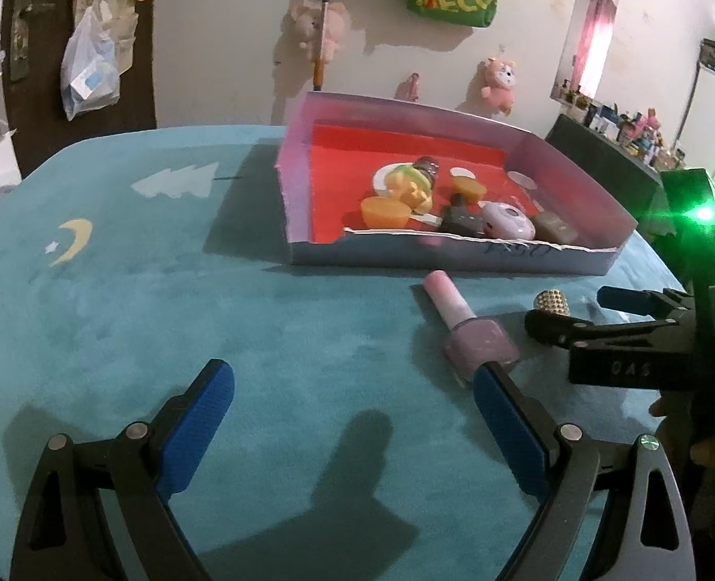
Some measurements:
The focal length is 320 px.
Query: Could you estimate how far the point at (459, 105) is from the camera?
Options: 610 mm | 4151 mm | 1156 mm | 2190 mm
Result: 1156 mm
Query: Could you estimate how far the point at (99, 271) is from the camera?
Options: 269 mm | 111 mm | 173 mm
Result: 173 mm
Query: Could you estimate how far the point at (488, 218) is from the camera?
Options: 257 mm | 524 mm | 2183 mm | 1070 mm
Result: 257 mm
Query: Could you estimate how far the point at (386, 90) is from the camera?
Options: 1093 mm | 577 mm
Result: 1093 mm
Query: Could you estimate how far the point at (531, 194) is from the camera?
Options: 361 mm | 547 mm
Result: 361 mm
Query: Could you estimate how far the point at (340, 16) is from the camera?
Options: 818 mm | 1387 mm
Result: 818 mm
